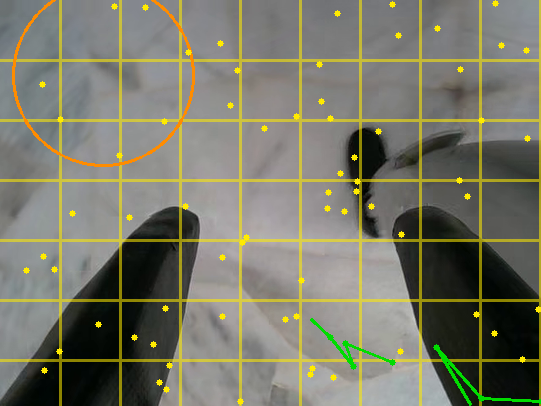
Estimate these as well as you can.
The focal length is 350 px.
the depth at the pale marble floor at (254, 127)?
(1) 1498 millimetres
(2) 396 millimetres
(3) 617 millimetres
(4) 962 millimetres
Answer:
3
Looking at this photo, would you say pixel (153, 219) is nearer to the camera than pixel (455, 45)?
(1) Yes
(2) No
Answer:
1
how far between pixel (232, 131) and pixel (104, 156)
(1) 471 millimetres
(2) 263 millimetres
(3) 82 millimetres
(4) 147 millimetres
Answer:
2
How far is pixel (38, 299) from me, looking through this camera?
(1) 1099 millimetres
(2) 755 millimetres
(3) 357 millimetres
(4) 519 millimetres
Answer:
2
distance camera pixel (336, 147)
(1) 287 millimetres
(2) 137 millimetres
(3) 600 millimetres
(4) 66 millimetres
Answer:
3
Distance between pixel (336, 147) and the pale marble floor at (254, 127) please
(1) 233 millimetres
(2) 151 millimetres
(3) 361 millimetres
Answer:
2
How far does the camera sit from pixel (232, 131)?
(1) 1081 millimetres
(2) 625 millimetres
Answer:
2
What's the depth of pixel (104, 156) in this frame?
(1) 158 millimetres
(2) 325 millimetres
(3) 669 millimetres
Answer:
3
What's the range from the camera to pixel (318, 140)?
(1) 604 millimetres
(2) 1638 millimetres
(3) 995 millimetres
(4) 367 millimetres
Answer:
1
